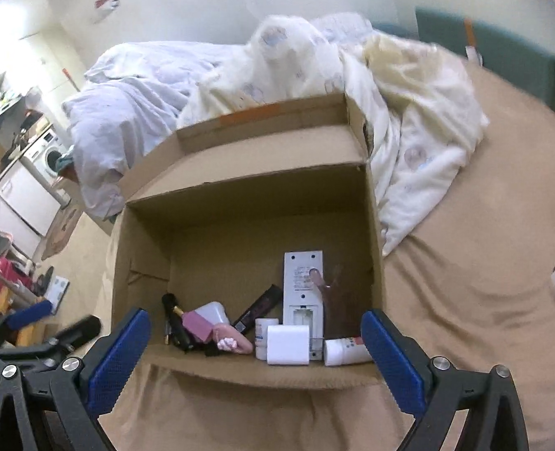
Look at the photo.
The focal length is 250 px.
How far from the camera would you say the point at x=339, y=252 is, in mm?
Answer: Approx. 289 mm
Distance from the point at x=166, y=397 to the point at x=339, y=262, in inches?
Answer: Approx. 10.9 in
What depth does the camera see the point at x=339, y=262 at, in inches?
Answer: Approx. 11.2 in
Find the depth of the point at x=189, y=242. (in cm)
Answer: Approx. 35.1 cm
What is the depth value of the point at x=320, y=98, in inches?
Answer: Approx. 13.3 in
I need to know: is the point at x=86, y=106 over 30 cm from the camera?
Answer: Yes
